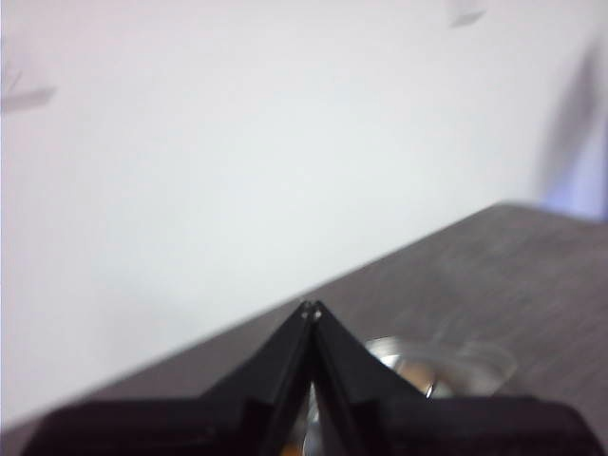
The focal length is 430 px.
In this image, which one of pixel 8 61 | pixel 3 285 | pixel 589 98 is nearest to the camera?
pixel 8 61

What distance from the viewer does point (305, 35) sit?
0.72 meters

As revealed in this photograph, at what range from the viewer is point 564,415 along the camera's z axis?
2.17 inches

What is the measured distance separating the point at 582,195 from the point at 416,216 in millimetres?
715

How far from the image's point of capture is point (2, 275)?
1.989ft

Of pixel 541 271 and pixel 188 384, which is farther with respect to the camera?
pixel 541 271

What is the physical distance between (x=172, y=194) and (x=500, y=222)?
2.550 feet

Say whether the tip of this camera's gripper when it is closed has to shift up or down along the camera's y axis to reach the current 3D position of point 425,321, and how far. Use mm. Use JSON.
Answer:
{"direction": "down", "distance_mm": 135}

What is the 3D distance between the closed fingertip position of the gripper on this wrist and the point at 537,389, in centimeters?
57.0

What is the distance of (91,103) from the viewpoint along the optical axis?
59.4cm

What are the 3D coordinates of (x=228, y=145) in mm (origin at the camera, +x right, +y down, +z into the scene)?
(-137, -137, 715)

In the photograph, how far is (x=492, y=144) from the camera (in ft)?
3.52

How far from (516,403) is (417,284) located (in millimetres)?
836

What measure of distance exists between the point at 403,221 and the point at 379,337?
352 millimetres

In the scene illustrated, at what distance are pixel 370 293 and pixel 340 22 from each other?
505 mm

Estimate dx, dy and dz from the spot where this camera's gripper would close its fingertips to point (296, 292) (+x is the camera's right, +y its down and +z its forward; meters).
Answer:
(-0.029, 0.106, 0.769)

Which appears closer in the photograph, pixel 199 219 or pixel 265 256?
pixel 199 219

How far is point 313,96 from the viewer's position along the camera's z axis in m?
0.77

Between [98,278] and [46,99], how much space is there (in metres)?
0.27

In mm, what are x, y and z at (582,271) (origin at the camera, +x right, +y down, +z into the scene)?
(507, 80, 809)

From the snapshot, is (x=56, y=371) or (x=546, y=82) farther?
(x=546, y=82)

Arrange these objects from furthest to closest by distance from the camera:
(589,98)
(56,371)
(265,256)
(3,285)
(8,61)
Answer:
(589,98), (265,256), (56,371), (3,285), (8,61)

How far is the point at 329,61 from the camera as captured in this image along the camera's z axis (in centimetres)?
76.2

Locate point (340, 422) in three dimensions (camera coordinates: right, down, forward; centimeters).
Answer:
(0.6, 3.7, 8.4)

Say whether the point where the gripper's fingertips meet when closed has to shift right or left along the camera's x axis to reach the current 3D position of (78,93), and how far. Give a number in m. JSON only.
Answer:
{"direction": "left", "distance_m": 0.312}

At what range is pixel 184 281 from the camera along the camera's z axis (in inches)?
29.79

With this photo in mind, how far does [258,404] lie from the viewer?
0.07 metres
